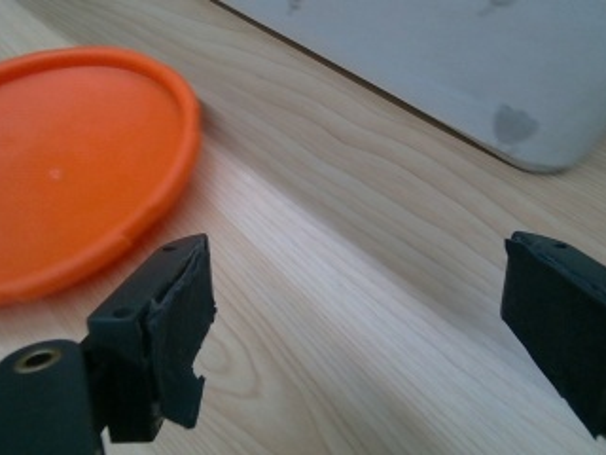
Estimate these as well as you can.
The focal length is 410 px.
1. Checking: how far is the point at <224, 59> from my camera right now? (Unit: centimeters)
24.8cm.
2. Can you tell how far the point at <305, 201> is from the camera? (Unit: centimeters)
18.7cm.
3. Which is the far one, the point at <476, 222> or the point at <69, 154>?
The point at <69, 154>.
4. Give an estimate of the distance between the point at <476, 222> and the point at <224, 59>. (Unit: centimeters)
17.3cm.
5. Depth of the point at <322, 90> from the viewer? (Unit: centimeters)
22.7cm.
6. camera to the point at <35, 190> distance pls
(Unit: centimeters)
19.6cm.
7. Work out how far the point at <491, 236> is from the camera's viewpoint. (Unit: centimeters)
17.0cm.
